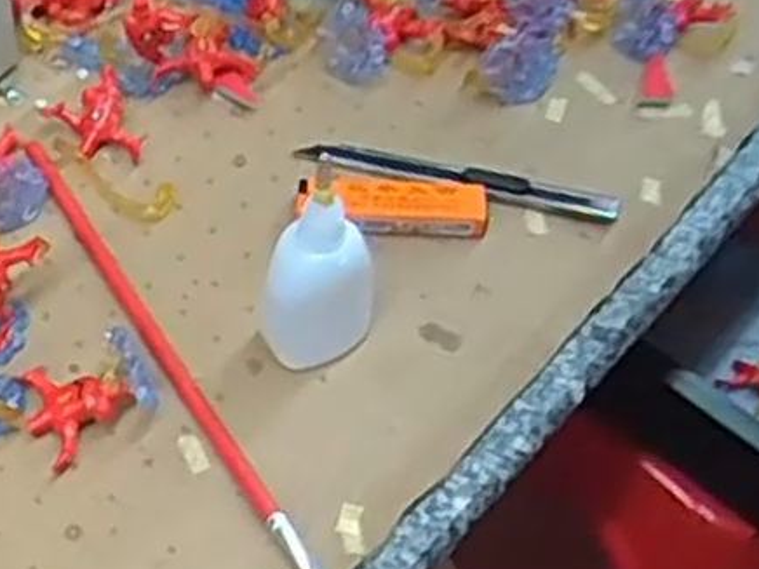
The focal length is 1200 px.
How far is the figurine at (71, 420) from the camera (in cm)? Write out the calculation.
Edge pixels: (23, 383), (126, 383)
Real size ≈ 3.9 cm
Size in pixels = 126 - 23 = 103 px
Distance = focal length * real size / size in pixels = 1200 * 3.9 / 103 = 45.4 cm
